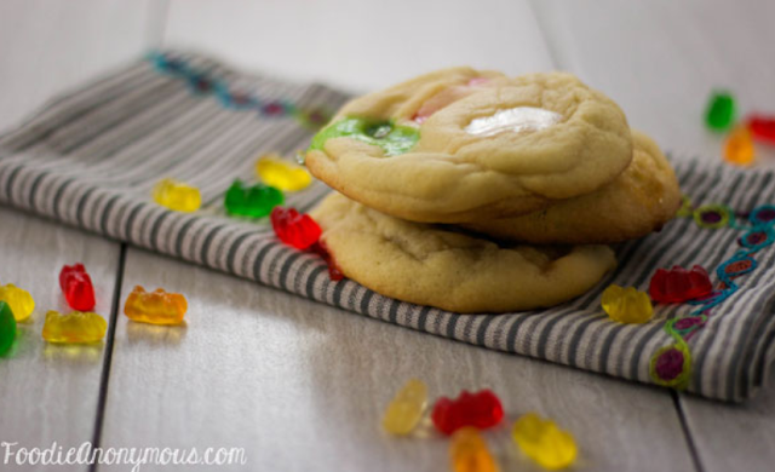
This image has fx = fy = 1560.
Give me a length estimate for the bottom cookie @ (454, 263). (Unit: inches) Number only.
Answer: 3.2
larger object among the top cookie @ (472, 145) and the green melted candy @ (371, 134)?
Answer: top cookie
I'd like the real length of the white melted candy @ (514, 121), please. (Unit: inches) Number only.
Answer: 1.1
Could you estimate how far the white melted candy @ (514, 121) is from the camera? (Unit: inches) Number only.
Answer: 17.9
